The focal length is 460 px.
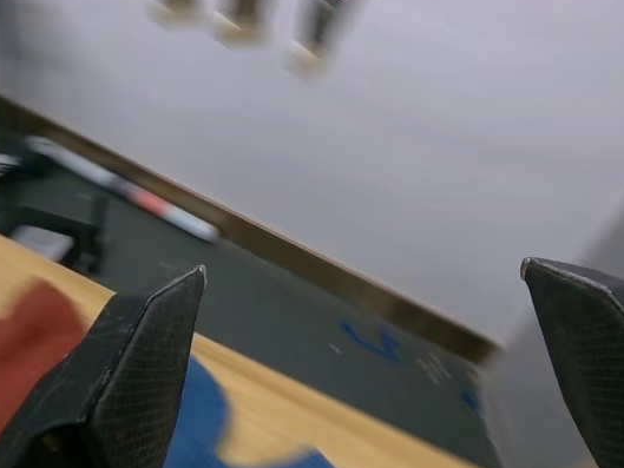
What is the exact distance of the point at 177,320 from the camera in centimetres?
8.9

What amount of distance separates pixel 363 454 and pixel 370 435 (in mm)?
14

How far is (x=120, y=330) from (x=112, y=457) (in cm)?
1.8

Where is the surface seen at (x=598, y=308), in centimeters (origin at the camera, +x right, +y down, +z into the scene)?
(4.8, 1.2, 7.5)

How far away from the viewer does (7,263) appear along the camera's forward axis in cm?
31.3

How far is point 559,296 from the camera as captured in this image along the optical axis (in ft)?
0.289

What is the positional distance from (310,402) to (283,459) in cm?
4.3

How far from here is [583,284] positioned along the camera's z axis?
8.0 cm

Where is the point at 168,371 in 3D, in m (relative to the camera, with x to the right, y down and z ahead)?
(-0.026, 0.025, 0.084)

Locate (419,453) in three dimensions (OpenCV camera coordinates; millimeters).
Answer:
(70, 142, 295)

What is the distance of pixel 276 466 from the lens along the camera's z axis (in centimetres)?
26.1

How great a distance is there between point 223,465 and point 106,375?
221 millimetres

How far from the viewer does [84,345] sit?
0.068 meters

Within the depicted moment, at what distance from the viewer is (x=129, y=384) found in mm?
67

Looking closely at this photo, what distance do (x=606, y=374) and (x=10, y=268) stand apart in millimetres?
344

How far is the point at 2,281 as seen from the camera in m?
0.301

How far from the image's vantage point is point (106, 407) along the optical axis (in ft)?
0.202

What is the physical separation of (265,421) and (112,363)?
0.783ft
